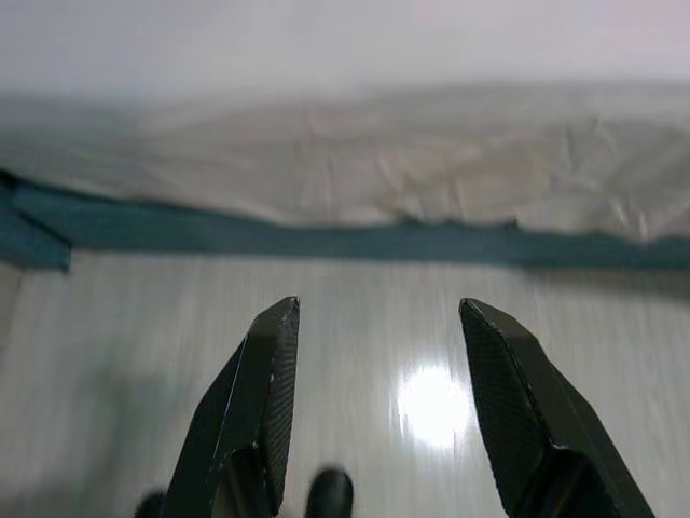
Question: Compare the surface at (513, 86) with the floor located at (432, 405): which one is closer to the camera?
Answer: surface at (513, 86)

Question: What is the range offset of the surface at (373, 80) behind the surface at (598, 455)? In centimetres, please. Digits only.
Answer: 33

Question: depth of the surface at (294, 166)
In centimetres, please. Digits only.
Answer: 47

